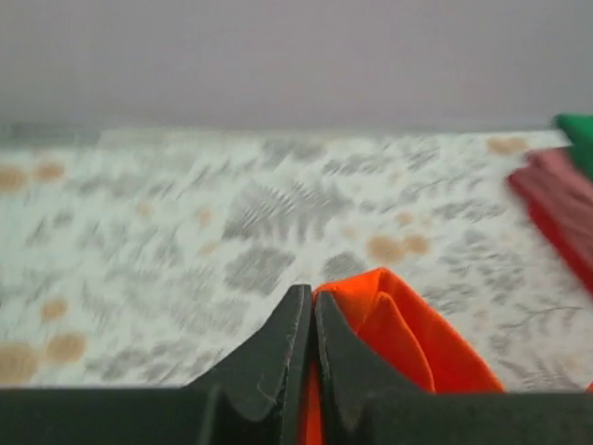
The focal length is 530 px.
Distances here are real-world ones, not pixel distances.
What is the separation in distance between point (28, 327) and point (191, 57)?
32.0 cm

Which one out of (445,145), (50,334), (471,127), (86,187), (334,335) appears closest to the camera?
(334,335)

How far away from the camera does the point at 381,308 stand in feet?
0.49

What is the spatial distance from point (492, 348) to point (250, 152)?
0.34 metres

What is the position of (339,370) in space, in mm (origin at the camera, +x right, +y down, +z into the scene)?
(7, 24, 86)

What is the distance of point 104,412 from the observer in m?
0.03

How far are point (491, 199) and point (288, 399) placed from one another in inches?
24.79

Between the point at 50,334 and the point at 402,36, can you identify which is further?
the point at 402,36

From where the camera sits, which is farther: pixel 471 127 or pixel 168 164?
pixel 471 127

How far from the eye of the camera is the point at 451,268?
56.0cm

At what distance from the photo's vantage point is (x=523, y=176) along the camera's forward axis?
0.65 metres

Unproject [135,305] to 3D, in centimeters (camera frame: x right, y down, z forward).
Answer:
(-13.9, 7.2, 45.6)

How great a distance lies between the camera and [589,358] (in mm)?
516

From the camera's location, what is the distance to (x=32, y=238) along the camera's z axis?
0.48m

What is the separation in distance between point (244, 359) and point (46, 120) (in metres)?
0.58

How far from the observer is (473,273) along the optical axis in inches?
22.14

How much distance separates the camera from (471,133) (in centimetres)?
75.4

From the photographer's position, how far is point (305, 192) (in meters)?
0.59

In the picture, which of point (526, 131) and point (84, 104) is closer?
point (84, 104)

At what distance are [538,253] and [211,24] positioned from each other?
1.458 ft

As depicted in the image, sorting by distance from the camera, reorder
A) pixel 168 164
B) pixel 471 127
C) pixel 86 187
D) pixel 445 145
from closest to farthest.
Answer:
1. pixel 86 187
2. pixel 168 164
3. pixel 445 145
4. pixel 471 127

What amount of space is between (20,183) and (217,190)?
0.19m

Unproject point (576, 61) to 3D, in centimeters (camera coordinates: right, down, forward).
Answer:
(40.3, -23.3, 74.7)
